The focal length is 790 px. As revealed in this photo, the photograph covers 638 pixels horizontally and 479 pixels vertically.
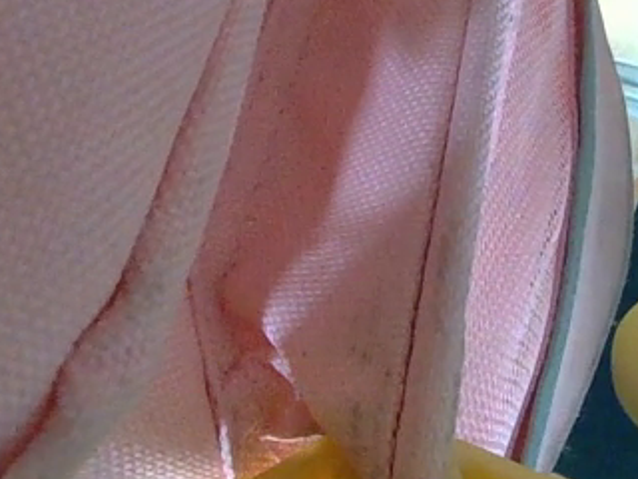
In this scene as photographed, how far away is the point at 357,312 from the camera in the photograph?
8.7 centimetres

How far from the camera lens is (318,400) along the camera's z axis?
89 mm

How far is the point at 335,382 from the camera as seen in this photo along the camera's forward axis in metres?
0.087

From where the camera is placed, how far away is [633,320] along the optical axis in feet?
2.600

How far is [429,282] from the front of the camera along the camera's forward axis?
81 mm

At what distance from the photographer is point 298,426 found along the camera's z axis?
95 mm

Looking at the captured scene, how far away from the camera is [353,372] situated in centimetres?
8.5

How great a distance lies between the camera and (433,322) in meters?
0.080
